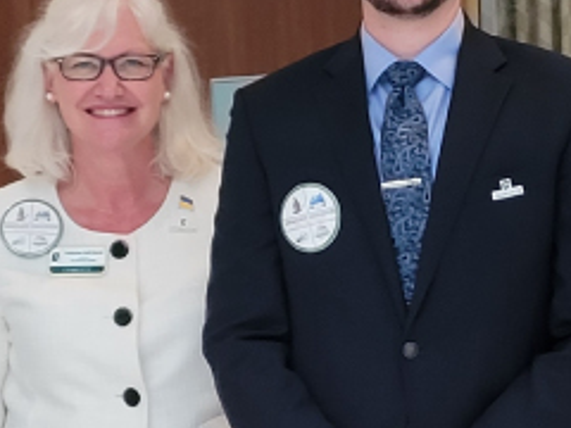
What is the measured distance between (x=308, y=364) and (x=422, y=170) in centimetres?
31

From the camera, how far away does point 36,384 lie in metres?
2.29

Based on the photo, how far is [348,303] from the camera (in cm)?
192

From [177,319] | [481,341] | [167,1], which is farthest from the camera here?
[167,1]

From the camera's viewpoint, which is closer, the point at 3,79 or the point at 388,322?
the point at 388,322

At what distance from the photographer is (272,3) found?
360cm

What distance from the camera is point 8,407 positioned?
92.2 inches

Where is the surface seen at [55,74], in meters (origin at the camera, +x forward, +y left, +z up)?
(2.37, 0.38, 0.23)

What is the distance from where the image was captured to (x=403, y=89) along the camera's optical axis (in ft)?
6.59

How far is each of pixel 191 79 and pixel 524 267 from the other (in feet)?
2.58

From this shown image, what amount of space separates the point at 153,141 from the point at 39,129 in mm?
194

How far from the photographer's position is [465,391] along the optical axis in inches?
74.7

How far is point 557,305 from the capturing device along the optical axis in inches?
75.2

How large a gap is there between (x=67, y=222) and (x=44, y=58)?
278 millimetres

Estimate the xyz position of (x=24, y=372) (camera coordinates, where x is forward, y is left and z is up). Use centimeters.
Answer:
(231, 42, -26)

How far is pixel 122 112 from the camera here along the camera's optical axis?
7.65 feet

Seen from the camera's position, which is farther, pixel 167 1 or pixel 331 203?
pixel 167 1

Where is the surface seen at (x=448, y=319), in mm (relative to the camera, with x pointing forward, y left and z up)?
(1901, -213, -139)

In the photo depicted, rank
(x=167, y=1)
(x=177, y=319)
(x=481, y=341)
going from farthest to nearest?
(x=167, y=1), (x=177, y=319), (x=481, y=341)

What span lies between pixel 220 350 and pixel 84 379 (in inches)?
15.6

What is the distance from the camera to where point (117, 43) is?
2338mm

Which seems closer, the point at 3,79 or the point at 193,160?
the point at 193,160

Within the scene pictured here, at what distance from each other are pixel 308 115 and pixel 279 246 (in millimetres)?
189
